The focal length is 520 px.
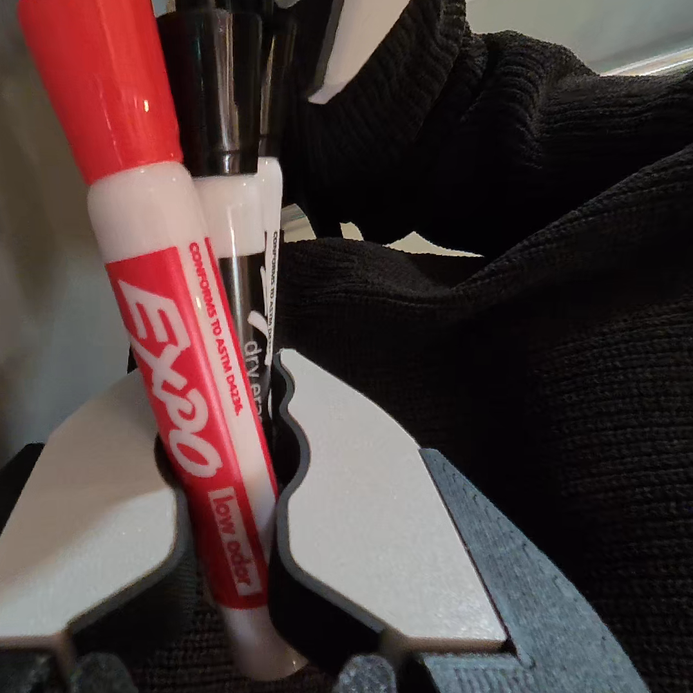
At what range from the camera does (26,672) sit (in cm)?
5.0

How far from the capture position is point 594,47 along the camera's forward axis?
3.105 metres

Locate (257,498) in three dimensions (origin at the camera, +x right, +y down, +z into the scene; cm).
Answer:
(-1.6, 2.7, 8.5)

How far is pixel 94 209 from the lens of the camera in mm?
72

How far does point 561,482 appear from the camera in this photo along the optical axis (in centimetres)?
21.2

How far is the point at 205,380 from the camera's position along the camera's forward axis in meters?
0.078

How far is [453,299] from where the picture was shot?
25.5cm

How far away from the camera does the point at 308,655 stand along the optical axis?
7.2 cm

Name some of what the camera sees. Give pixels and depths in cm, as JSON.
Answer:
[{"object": "black sweater", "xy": [594, 410], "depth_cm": 22.1}, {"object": "black marker", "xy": [222, 122], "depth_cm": 8.4}, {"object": "red marker", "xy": [158, 310], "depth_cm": 7.4}]

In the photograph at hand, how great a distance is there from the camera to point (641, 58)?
3178mm

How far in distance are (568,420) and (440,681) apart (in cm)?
17.7

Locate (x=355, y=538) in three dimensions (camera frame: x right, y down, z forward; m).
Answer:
(0.000, 0.029, 0.076)
